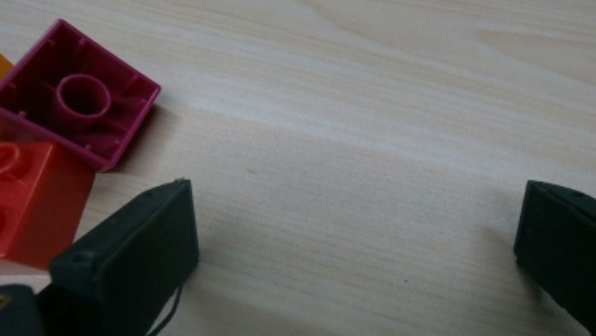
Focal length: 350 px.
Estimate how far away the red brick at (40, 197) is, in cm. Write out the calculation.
Actual size ≈ 3.3 cm
Edges: (38, 268), (42, 142)
Apparent size = √((42 - 38)² + (268 - 142)²) = 126 px
Distance from the camera = focal length × actual size / apparent size = 350 × 3.3 / 126 = 9.2 cm
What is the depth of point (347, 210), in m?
0.105
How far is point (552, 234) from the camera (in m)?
0.074
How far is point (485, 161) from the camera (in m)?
0.112
